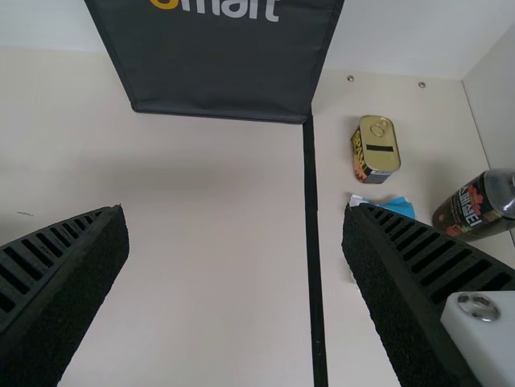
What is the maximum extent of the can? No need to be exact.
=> Approx. 11cm.
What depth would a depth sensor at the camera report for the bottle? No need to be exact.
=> Approx. 39cm.
